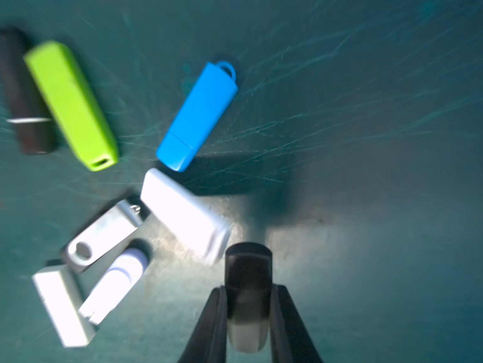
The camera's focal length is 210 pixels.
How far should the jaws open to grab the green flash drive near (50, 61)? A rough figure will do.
About 2 centimetres
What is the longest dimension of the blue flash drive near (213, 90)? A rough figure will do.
About 6 centimetres
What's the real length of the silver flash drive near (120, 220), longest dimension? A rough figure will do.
About 6 centimetres
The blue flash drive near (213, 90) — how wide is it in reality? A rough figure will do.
About 2 centimetres
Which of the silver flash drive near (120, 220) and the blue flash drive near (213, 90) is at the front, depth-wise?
The blue flash drive
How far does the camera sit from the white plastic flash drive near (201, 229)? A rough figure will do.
About 12 centimetres
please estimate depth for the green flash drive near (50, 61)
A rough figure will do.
About 10 centimetres
